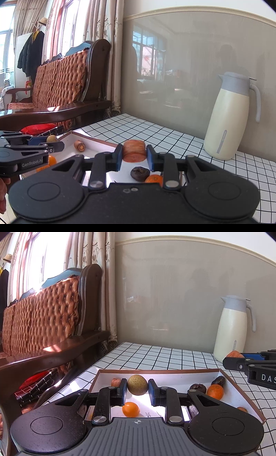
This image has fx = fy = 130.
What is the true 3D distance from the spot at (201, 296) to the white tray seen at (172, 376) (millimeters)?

Roughly 408mm in a straight line.

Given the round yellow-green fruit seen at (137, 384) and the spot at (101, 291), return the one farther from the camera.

The spot at (101, 291) is further away.

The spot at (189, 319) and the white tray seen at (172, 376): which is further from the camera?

I think the spot at (189, 319).

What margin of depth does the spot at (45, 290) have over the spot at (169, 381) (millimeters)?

Roughly 243mm.

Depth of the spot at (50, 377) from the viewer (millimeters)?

It's roughly 467mm from the lens.

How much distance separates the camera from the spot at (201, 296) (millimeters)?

The depth is 490mm.

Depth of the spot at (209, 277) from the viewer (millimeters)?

Looks like 444mm.

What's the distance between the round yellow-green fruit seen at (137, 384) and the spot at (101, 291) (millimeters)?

Best guess: 568mm.

